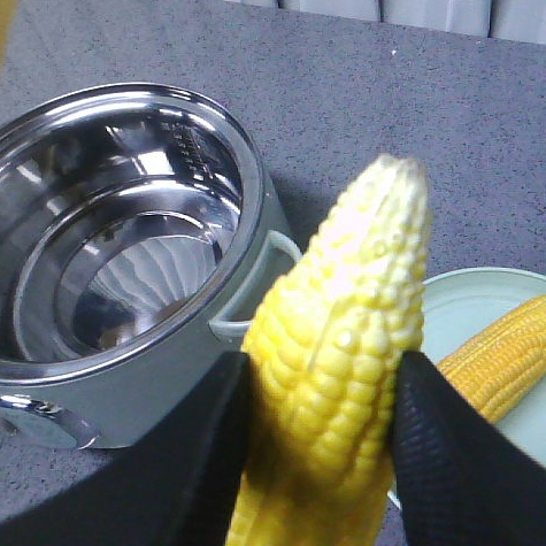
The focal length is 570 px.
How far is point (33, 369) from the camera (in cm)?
31.5
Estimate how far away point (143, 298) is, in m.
0.455
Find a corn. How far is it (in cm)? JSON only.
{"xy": [333, 327], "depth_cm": 11.5}
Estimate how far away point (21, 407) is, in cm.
32.0
